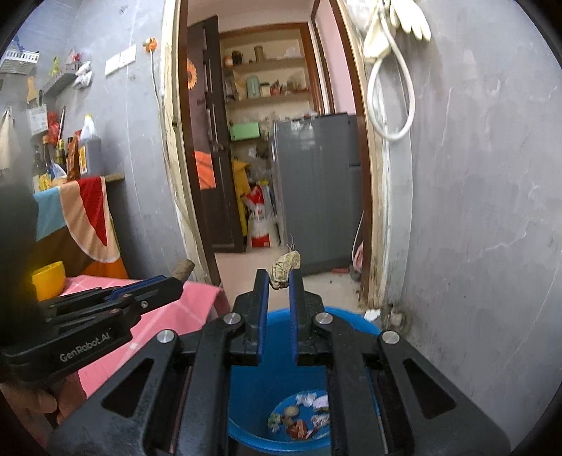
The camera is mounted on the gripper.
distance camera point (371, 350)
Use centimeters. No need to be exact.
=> 6
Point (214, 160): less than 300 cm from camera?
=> yes
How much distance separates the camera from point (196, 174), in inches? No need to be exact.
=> 32
